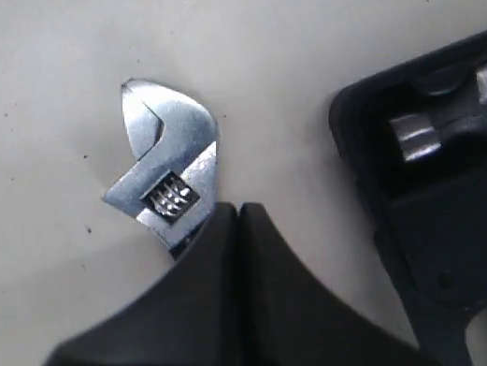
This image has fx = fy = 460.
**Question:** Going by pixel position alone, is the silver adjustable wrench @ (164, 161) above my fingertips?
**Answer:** yes

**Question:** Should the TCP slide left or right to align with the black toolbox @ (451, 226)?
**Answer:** right

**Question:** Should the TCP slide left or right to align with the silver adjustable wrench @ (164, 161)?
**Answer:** left

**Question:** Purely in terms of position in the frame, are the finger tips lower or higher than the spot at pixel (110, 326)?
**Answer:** higher

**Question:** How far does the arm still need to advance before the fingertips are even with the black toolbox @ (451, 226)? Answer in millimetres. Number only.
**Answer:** 33

